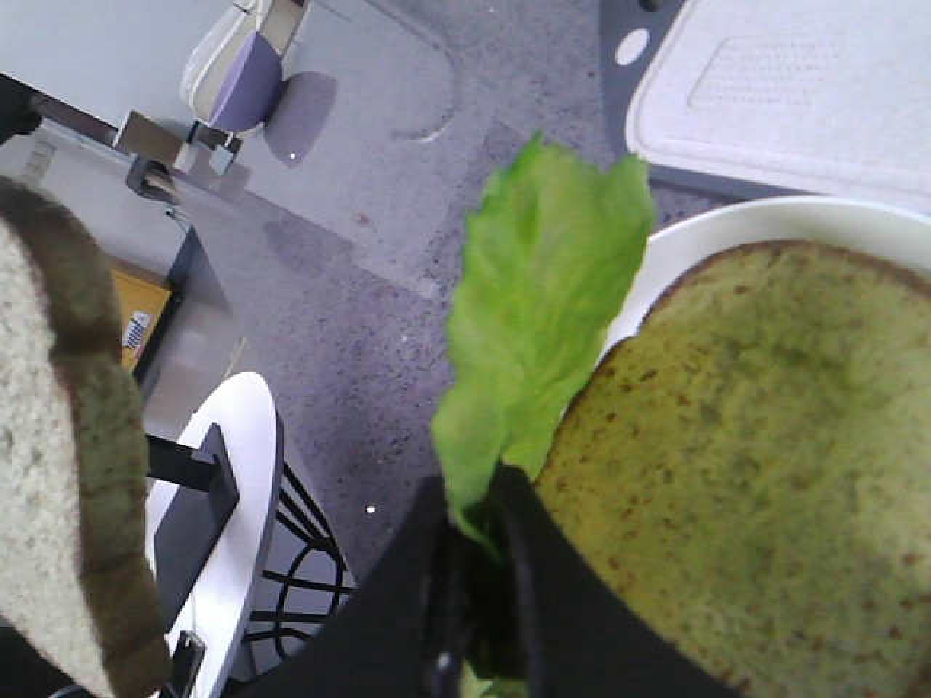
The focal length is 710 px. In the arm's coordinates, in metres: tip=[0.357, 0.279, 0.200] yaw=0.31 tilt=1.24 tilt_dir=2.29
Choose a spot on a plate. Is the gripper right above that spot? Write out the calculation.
Plate: pixel (883, 231)
Going straight down, the gripper lands at: (706, 607)
Error right in the image ≈ 0.059 m
Error up in the image ≈ 0.063 m
Image right, in the arm's axes = (cos(yaw), sin(yaw)) = (cos(0.31), sin(0.31)) = (0.952, 0.305)
Image up, in the arm's axes = (-sin(yaw), cos(yaw)) = (-0.305, 0.952)
Move = error right · image right + error up · image up = 0.059 · (0.952, 0.305) + 0.063 · (-0.305, 0.952) = (0.037, 0.078) m
New position = tip + move = (0.357, 0.279) + (0.037, 0.078) = (0.394, 0.357) m
Distance to move = √(0.037² + 0.078²) = 0.086 m
Lined up (within 0.02 m)? 0.086 ≥ 0.02, so no
